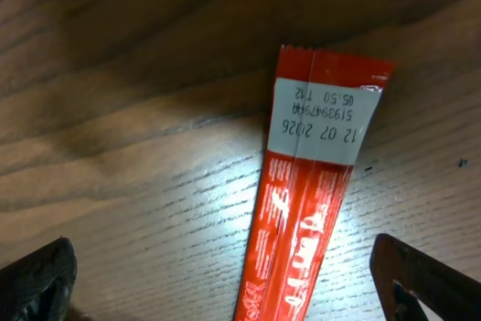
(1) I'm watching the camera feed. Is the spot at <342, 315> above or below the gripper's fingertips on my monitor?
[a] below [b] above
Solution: [a]
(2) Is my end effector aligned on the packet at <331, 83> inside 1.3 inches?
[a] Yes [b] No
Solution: [b]
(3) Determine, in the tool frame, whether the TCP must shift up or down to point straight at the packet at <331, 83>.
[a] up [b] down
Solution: [a]
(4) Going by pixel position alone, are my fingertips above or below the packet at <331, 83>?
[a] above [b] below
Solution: [b]
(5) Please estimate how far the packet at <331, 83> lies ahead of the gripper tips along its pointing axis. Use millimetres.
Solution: 23 millimetres
